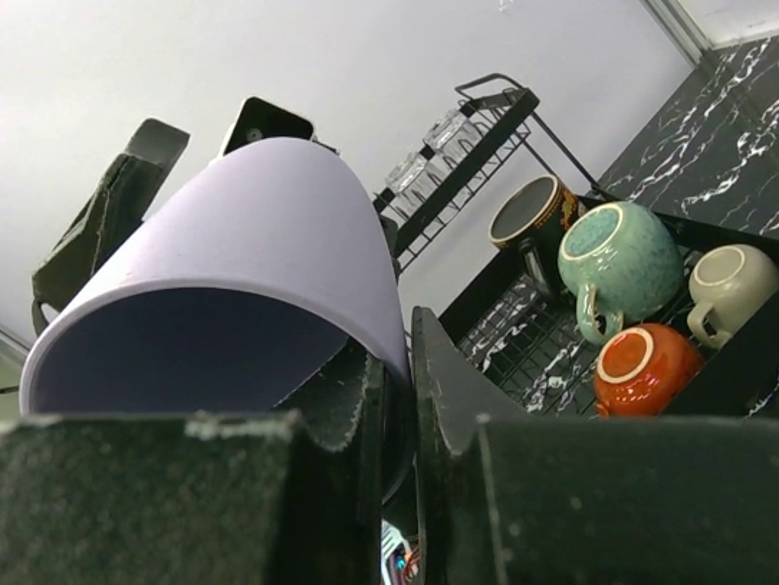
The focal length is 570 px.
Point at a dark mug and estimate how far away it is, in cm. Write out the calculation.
Position in the image: (533, 219)
Opposite edges: (522, 255), (579, 202)
Apparent span = √((579 − 522)² + (255 − 202)²) = 78 px
Real span ≈ 8.6 cm
Depth = focal length × real span / apparent span = 570 × 8.6 / 78 = 62.8 cm
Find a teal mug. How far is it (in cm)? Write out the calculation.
Position in the image: (620, 260)
Opposite edges: (571, 291), (669, 233)
Apparent span = √((669 − 571)² + (291 − 233)²) = 114 px
Real span ≈ 10.2 cm
Depth = focal length × real span / apparent span = 570 × 10.2 / 114 = 51.0 cm
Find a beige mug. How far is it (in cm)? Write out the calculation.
Position in the image: (735, 276)
Opposite edges: (689, 326), (760, 251)
Apparent span = √((760 − 689)² + (326 − 251)²) = 103 px
Real span ≈ 7.7 cm
Depth = focal length × real span / apparent span = 570 × 7.7 / 103 = 42.6 cm
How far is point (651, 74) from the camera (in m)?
0.91
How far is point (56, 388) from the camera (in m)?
0.11
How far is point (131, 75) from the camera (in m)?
0.75
